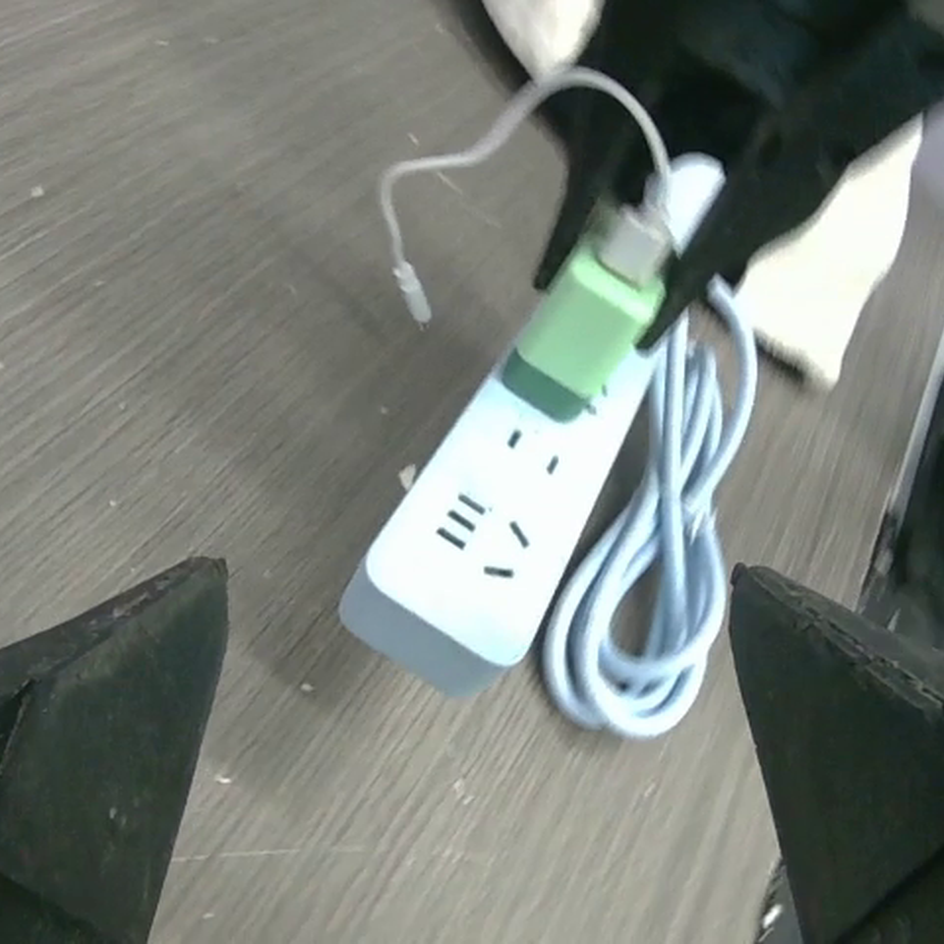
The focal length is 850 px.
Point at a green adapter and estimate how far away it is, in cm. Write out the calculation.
Location: (598, 309)
Opposite edges: (536, 408), (652, 223)
Apparent span = sqrt((652 - 536)**2 + (408 - 223)**2) = 218 px
Physical span ~ 6.0 cm
Depth = focal length * physical span / apparent span = 850 * 6.0 / 218 = 23.4 cm
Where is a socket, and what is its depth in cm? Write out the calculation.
Location: (459, 575)
Opposite edges: (431, 456), (576, 540)
Apparent span = sqrt((576 - 431)**2 + (540 - 456)**2) = 168 px
Physical span ~ 4.3 cm
Depth = focal length * physical span / apparent span = 850 * 4.3 / 168 = 21.8 cm
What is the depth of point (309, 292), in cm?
31.4
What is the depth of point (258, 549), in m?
0.262
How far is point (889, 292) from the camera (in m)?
0.537
